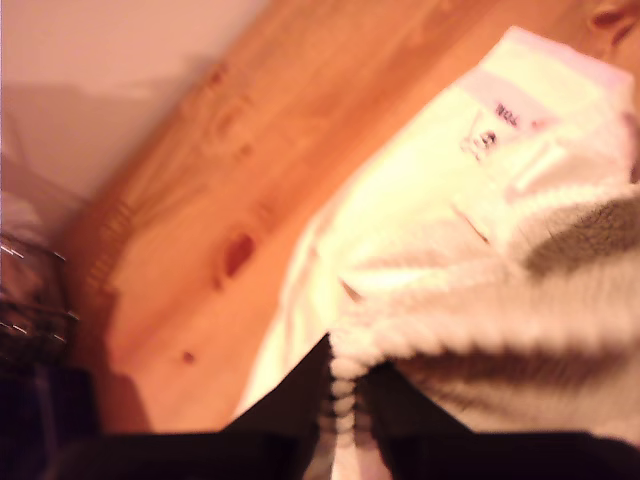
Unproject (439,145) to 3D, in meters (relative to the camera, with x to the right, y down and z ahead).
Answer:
(0.077, -0.073, 0.320)

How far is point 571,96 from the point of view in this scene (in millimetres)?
282

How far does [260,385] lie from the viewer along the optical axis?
12.23 inches

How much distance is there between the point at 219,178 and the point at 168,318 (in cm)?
13.6

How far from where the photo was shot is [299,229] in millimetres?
358

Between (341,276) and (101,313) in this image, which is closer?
(341,276)

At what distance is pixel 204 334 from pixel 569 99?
31.2cm

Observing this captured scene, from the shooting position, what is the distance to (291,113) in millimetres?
406

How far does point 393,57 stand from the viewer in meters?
0.371

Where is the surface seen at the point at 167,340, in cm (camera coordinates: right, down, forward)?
(-14.0, 7.8, 38.8)

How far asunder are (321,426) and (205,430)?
0.279 m

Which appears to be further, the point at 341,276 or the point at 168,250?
the point at 168,250

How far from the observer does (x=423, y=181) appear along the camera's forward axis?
31.4cm

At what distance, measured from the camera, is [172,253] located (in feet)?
1.384

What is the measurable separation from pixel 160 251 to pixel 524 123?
1.077ft

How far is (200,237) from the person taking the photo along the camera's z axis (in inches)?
16.15

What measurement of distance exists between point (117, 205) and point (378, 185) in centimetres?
30.9

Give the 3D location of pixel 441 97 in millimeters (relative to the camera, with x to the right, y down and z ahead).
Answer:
(80, -110, 327)

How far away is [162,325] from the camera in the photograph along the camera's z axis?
15.62 inches

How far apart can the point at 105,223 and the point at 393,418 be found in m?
0.482

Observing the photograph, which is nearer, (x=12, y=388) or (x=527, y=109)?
(x=527, y=109)
